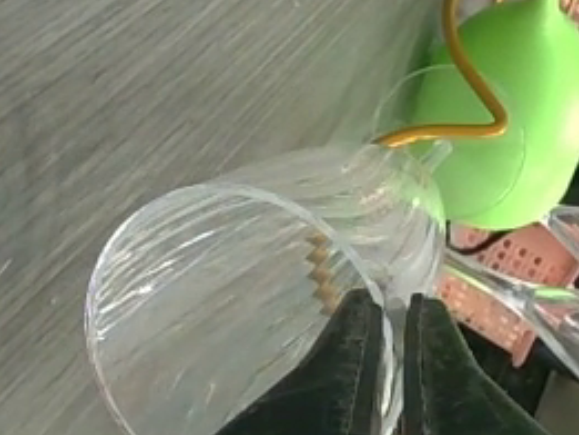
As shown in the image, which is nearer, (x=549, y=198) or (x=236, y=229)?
(x=236, y=229)

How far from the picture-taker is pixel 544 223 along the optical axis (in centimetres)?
66.4

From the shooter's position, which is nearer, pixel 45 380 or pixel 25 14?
pixel 25 14

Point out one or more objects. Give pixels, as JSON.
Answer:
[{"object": "clear wine glass", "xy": [202, 314]}]

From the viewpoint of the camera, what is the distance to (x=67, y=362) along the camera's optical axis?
17.8cm

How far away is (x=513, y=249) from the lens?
27.26 inches

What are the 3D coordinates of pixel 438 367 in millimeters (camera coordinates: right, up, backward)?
(18, -18, -105)

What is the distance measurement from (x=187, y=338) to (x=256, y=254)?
0.022 meters

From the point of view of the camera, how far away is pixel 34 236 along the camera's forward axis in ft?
0.464

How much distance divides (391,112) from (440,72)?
2.8cm

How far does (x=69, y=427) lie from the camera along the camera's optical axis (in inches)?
7.66

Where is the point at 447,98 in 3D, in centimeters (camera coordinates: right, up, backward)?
(6.5, 4.9, -35.4)

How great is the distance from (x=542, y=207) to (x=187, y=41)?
0.867 ft

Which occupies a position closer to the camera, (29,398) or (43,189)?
(43,189)

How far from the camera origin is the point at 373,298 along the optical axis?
14.0 centimetres

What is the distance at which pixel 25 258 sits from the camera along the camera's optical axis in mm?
142

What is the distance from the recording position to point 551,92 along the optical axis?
33.3 centimetres
